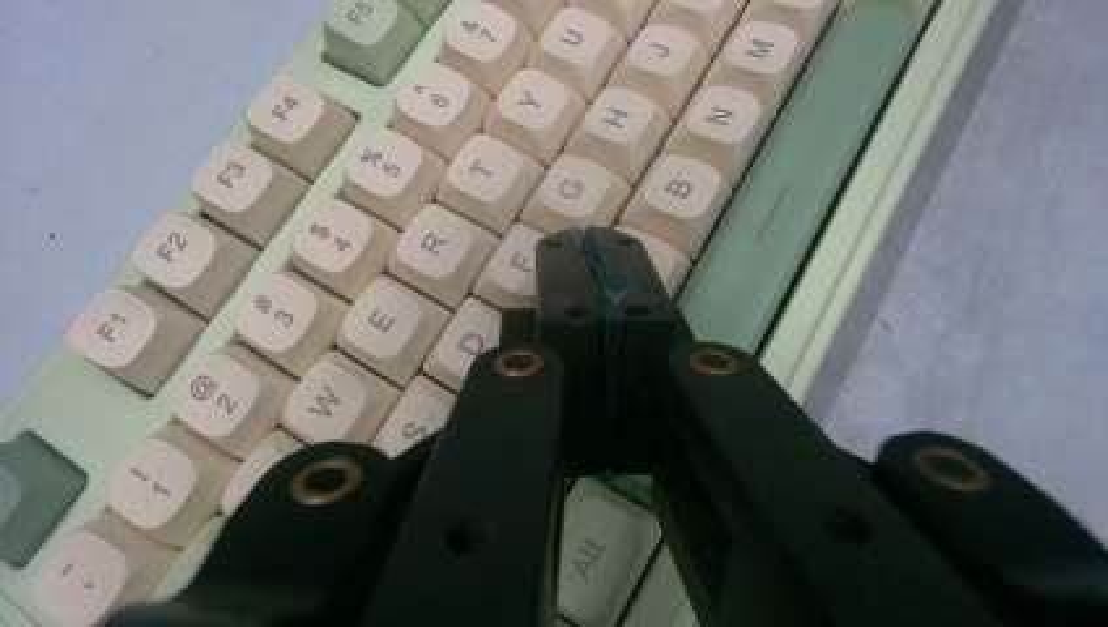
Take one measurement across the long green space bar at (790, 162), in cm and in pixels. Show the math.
Physical size ≈ 1.6 cm
Opposite edges: (764, 149), (839, 187)
Apparent size = sqrt((839 - 764)^2 + (187 - 149)^2) = 84 px
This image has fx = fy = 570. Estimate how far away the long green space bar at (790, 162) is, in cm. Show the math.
Distance from the camera = focal length * physical size / apparent size = 570 * 1.6 / 84 = 10.9 cm
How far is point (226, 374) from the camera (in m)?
0.11
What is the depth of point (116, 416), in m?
0.12
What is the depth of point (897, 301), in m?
0.13
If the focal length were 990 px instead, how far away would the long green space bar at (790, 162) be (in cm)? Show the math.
Distance from the camera = focal length * physical size / apparent size = 990 * 1.6 / 84 = 18.9 cm
